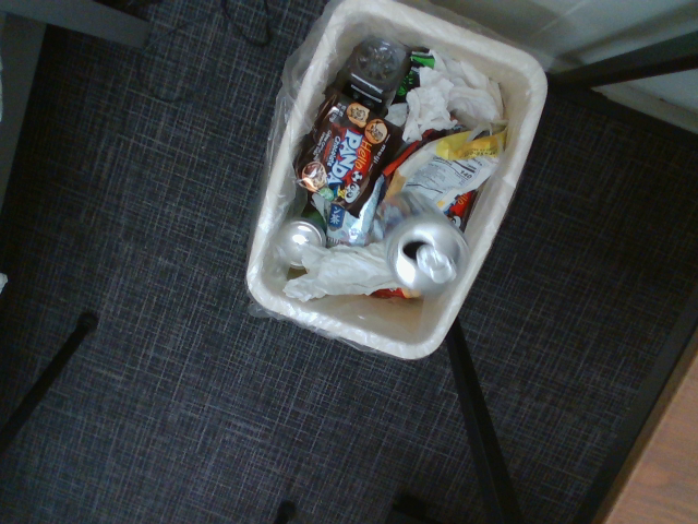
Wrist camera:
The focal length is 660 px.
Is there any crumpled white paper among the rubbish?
Yes, there is crumpled white paper among the rubbish.

depth of the point at column 452, row 495 relative to the brown snack wrapper at column 347, row 141, how much more
Report lengths in m.
0.541

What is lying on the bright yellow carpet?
The carpet is dark, not yellow.

Which is the more faraway one, the point at column 602, row 215 or the white tissue at column 333, row 268?
point at column 602, row 215

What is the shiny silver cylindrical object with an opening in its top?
It is an opened drink can.

Need depth of the point at column 556, row 307 from the camera. Report lengths in m.
1.139

